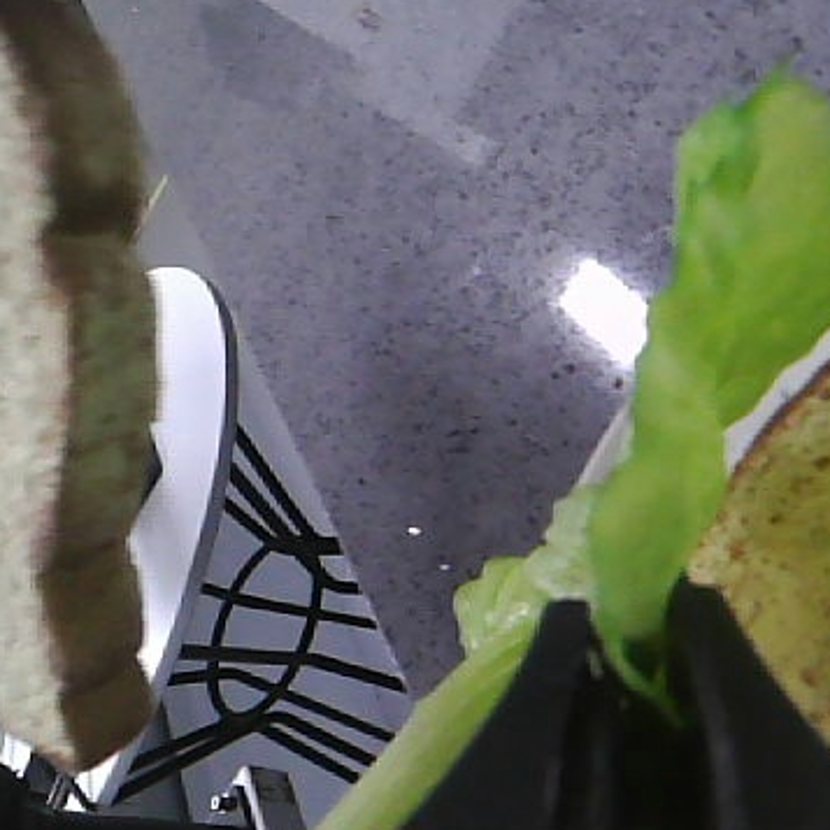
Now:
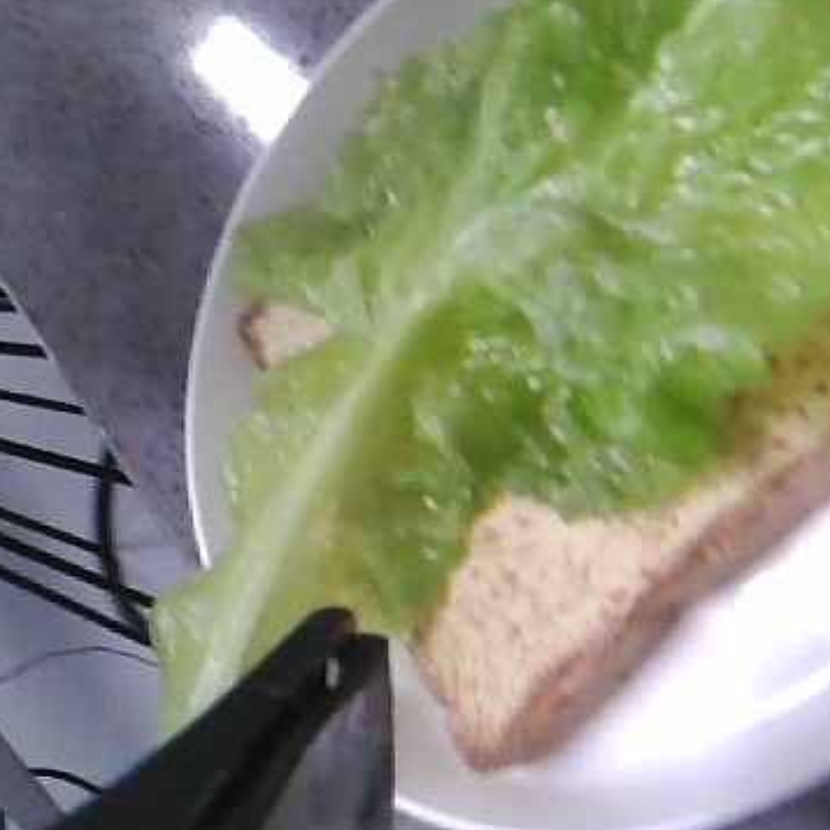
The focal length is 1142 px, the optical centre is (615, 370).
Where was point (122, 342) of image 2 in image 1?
hidden
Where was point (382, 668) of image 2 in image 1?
on the gripper
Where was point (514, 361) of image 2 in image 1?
hidden
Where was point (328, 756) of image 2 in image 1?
on the gripper
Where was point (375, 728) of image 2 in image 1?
on the gripper
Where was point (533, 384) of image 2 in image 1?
out of view
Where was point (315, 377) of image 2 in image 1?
hidden
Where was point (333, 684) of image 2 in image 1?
on the gripper
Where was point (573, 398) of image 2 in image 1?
out of view
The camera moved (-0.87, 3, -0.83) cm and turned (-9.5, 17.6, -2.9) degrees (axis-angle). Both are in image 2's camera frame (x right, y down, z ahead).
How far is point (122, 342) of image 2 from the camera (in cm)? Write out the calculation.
Same point in image 1: hidden, so can't triangulate
Depth by eye ≈ 29.2 cm
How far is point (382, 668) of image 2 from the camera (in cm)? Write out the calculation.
Same point in image 1: it moves with the camera, so can't triangulate
Depth by eye ≈ 11.2 cm
